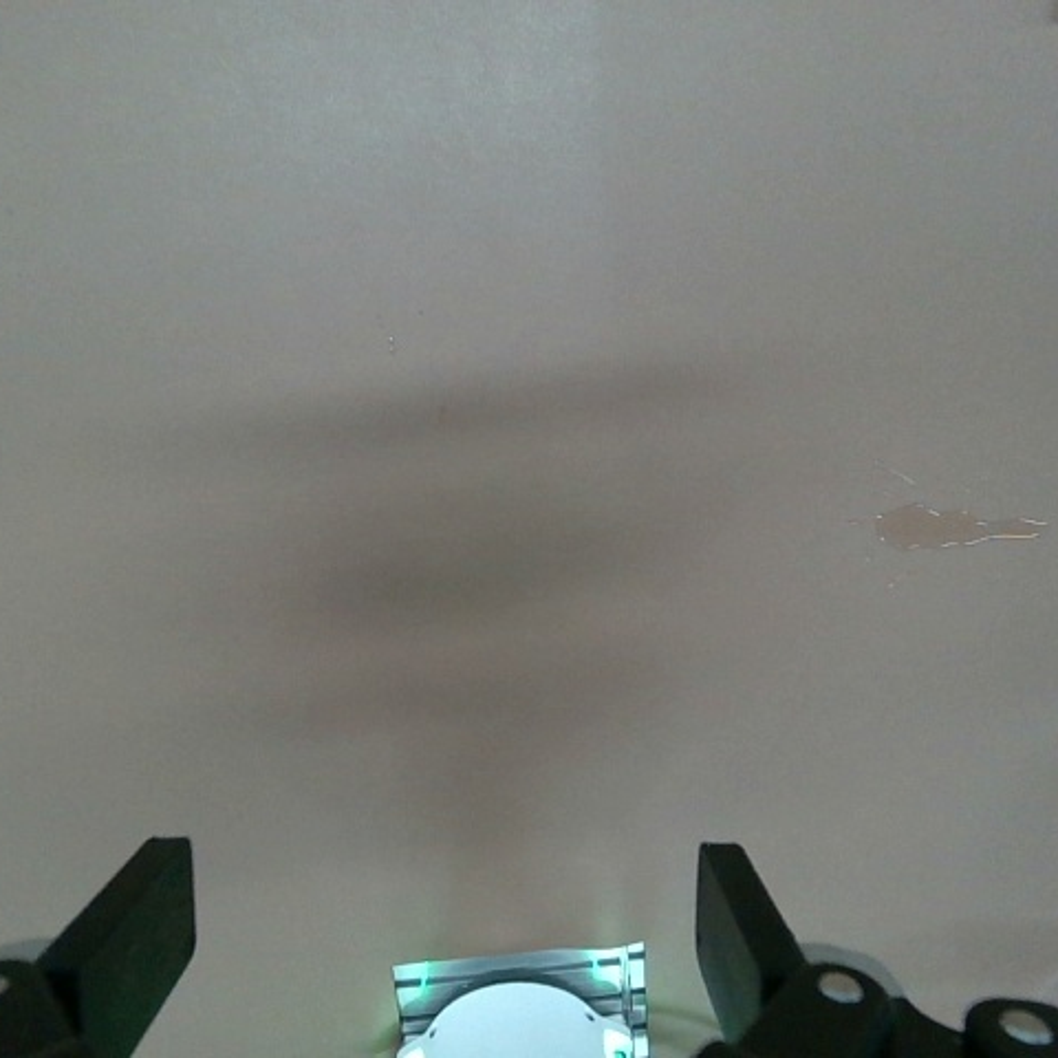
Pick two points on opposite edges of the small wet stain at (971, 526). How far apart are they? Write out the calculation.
Physical size ≈ 11.2 cm
Edges: (876, 526), (1045, 526)
Apparent size = 1045 − 876 = 169 px
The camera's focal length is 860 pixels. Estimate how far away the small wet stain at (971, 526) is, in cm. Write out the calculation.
Distance = focal length × physical size / apparent size = 860 × 11.2 / 169 = 57.0 cm
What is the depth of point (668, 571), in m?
0.541
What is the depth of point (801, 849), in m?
0.627
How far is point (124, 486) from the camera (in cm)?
50.3
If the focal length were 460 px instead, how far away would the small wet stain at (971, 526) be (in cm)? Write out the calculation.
Distance = focal length × physical size / apparent size = 460 × 11.2 / 169 = 30.5 cm
